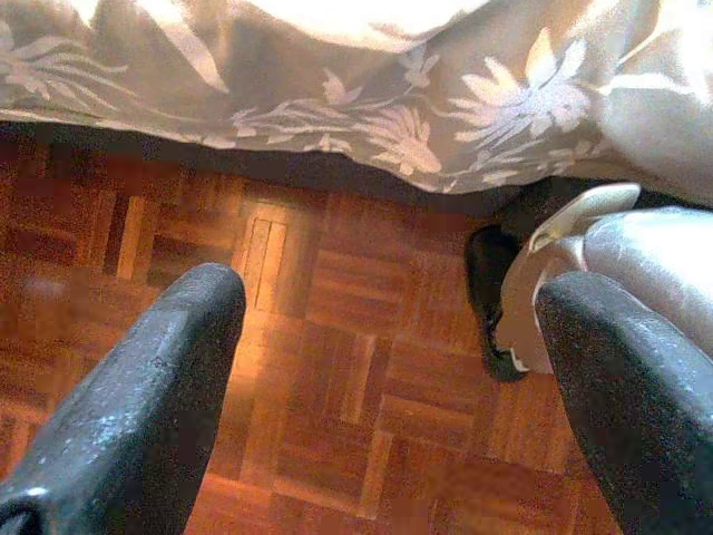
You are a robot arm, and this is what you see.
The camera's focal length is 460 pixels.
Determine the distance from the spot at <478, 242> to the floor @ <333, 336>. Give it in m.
Best guess: 0.246 metres.
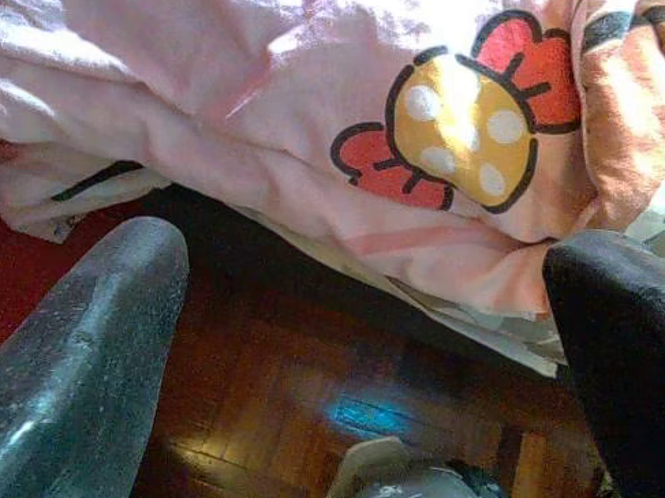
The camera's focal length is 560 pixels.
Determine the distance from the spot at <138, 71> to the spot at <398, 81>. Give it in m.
Best guess: 0.120 metres.
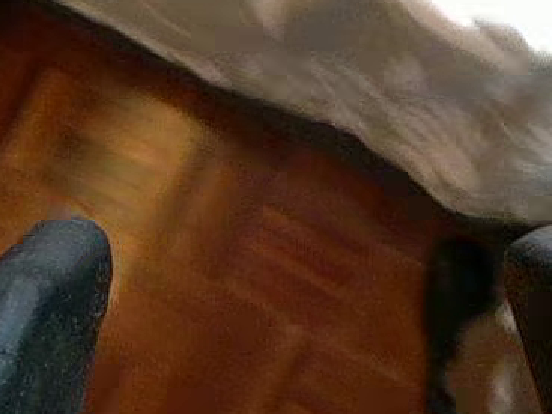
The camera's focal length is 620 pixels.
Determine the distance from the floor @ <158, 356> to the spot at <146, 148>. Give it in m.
Best guess: 0.247 metres.
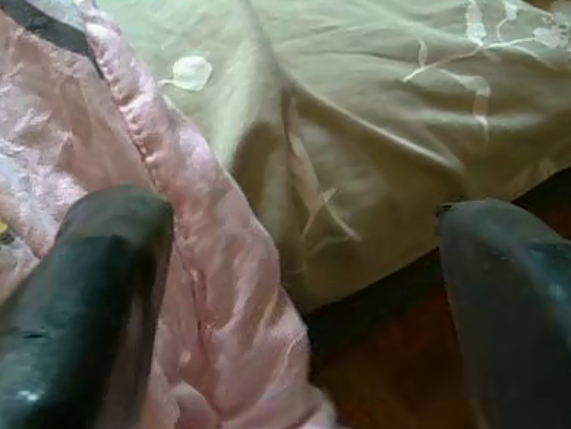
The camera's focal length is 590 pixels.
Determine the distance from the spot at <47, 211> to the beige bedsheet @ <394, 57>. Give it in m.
Best guess: 0.286 metres.
